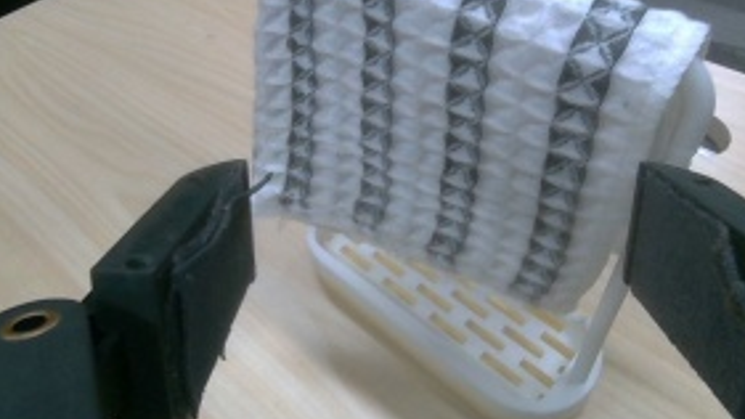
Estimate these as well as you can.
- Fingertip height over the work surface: 7.5 inches
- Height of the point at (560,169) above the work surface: 5.9 inches
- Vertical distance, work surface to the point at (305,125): 4.8 inches
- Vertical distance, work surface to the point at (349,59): 6.2 inches
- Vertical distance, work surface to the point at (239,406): 0.0 inches
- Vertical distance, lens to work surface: 10.9 inches
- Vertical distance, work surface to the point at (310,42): 6.2 inches
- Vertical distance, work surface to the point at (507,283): 3.3 inches
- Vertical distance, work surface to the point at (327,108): 5.2 inches
